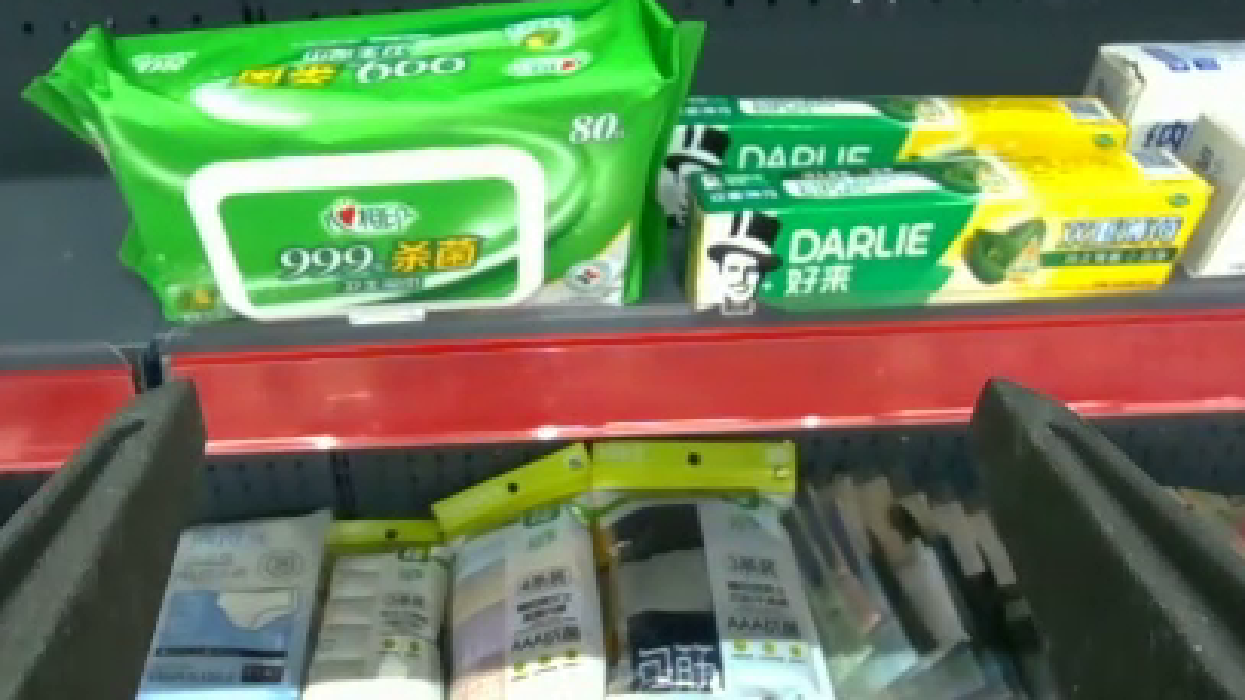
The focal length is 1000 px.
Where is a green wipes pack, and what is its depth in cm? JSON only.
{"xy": [390, 163], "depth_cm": 32.0}
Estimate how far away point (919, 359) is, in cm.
40.7
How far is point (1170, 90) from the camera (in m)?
0.419
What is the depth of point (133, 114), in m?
0.308
